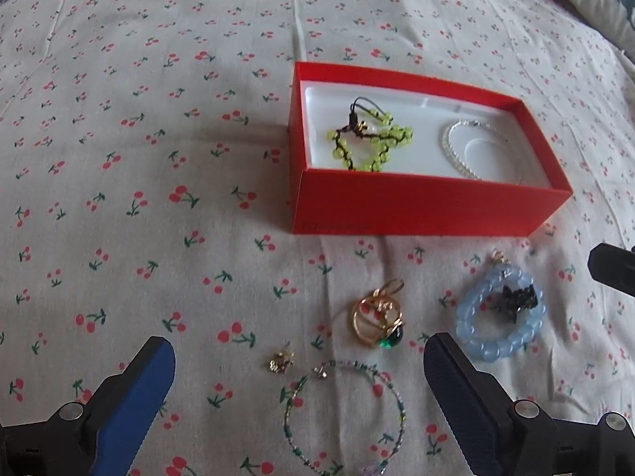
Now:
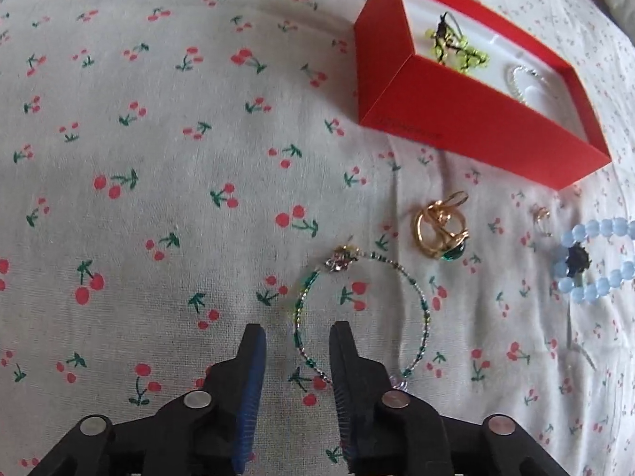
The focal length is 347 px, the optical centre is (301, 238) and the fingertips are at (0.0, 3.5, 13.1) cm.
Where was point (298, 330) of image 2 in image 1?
[244, 426]
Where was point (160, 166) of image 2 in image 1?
[121, 303]
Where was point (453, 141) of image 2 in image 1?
[389, 227]
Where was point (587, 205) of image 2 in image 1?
[566, 240]
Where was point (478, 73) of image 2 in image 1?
[402, 151]
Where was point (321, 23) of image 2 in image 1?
[253, 136]
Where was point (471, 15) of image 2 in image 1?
[393, 86]
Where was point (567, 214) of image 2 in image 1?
[539, 260]
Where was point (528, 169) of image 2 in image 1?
[481, 229]
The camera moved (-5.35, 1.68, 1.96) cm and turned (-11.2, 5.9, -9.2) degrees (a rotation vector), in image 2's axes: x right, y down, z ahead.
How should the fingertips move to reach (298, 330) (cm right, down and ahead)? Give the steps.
In image 1: (244, 426)
Lens distortion: too large to triangulate
Depth ≈ 13.6 cm
Right of the camera = (x − centre x) × depth / focal length = (298 − 301) × 13.6 / 347 = -0.1 cm
Down from the camera = (y − centre y) × depth / focal length = (330 − 238) × 13.6 / 347 = 3.6 cm
From the fingertips = (right, down, depth) − fingertips = (-0.1, 3.6, 13.6) − (0.0, 3.5, 13.1) = (-0.1, 0.1, 0.5) cm
Would the fingertips close on that exact spot? yes
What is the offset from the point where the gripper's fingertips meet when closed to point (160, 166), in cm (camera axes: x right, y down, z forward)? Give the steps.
In image 1: (121, 303)
Lens distortion: too large to triangulate
Depth ≈ 13.6 cm
Right of the camera ≈ -6.0 cm
Down from the camera ≈ -3.1 cm
From the fingertips = (right, down, depth) − fingertips = (-6.0, -3.1, 13.6) − (0.0, 3.5, 13.1) = (-6.0, -6.6, 0.5) cm
Would the fingertips close on that exact spot? no
